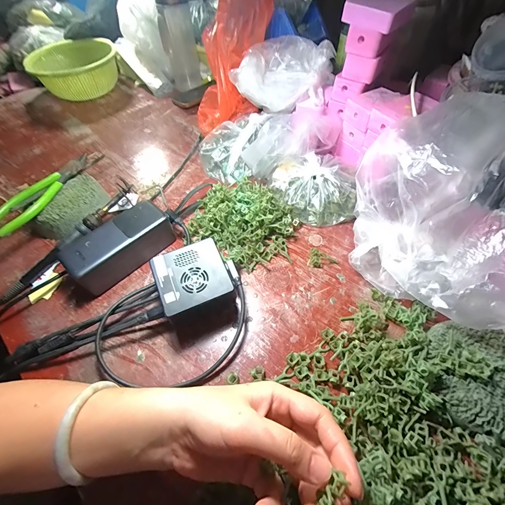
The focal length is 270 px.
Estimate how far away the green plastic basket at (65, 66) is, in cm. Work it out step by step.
Opposite edges: (25, 71), (117, 66)
Actual span: about 21.4 cm
Span in pixels = sqrt((117 - 25)^2 + (71 - 66)^2) = 92 px
Distance = focal length * actual span / span in pixels = 270 * 21.4 / 92 = 62.8 cm
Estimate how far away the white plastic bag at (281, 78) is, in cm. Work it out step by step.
Opposite edges: (229, 75), (334, 76)
Actual span: about 17.1 cm
Span in pixels = sqrt((334 - 229)^2 + (76 - 75)^2) = 105 px
Distance = focal length * actual span / span in pixels = 270 * 17.1 / 105 = 44.0 cm
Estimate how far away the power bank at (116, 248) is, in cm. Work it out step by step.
Opposite edges: (72, 279), (165, 213)
Actual span: about 14.8 cm
Span in pixels = sqrt((165 - 72)^2 + (279 - 213)^2) = 114 px
Distance = focal length * actual span / span in pixels = 270 * 14.8 / 114 = 35.1 cm
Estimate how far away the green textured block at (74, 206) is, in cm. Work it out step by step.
Opposite edges: (37, 235), (98, 182)
Actual span: about 11.7 cm
Span in pixels = sqrt((98 - 37)^2 + (235 - 182)^2) = 81 px
Distance = focal length * actual span / span in pixels = 270 * 11.7 / 81 = 39.0 cm
